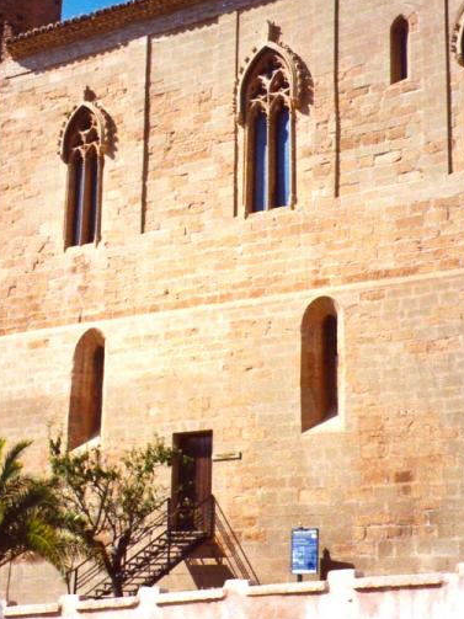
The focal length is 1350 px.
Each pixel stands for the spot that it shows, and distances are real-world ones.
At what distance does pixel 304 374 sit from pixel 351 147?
3.68 metres

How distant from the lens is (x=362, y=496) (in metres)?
19.6

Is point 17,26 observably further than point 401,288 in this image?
Yes

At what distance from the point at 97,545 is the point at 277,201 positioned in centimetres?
624

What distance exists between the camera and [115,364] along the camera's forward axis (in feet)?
74.5

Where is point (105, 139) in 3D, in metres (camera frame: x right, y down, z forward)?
(-2.29, -3.07, 24.33)

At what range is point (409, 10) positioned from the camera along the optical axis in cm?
2150

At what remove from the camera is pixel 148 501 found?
2100 centimetres

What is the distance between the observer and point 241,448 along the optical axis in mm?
20945

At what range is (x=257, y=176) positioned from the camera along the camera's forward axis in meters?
22.4

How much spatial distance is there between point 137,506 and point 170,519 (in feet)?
2.44

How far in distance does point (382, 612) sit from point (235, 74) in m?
12.6

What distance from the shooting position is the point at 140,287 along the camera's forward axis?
75.1 feet

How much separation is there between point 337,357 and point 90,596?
546 cm

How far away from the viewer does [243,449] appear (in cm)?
2093

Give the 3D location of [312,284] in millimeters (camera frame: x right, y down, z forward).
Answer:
(1242, -383, 21081)

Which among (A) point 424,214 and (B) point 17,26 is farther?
(B) point 17,26

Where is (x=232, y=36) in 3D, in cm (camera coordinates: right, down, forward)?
(0, -471, 2333)

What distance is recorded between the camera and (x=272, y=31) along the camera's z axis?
900 inches

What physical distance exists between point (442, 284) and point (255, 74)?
17.9 ft
